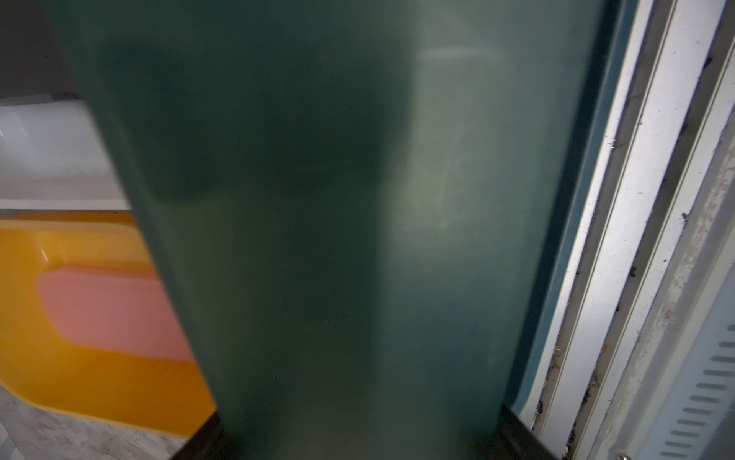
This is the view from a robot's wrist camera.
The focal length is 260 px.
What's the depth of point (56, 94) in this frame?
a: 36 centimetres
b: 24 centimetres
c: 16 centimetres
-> c
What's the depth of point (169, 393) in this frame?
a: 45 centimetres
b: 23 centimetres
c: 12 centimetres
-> b
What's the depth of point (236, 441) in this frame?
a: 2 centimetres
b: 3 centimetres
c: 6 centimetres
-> c
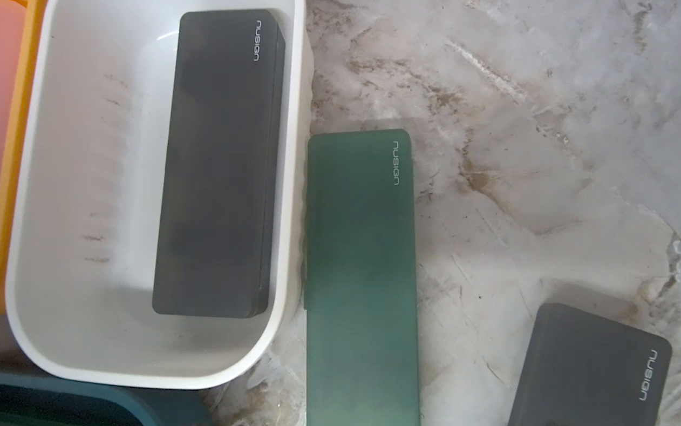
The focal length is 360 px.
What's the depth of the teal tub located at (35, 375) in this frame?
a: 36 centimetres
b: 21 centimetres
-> b
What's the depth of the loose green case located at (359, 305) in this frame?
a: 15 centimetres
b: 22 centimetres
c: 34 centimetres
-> b
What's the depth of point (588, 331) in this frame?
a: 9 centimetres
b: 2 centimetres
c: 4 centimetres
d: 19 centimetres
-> d
